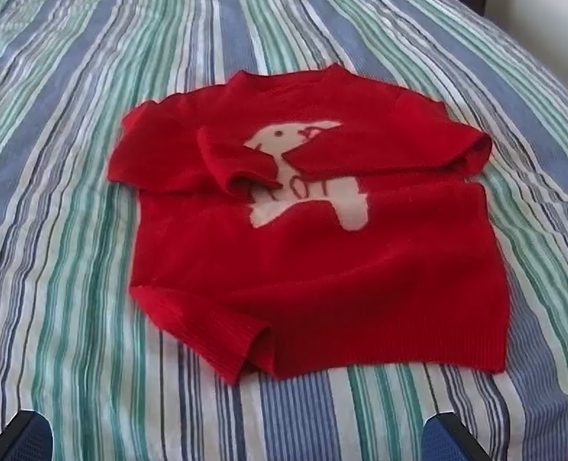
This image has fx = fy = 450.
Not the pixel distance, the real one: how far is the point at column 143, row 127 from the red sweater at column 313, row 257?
~25.5 cm
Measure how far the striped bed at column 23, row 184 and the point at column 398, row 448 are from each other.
~49.7 cm
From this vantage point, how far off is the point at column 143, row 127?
~48.8 cm
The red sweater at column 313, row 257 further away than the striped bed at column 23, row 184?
nope
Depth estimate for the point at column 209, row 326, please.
~31.3 cm
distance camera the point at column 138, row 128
~48.3 cm
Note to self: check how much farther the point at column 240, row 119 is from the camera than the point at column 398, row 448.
~26.3 cm
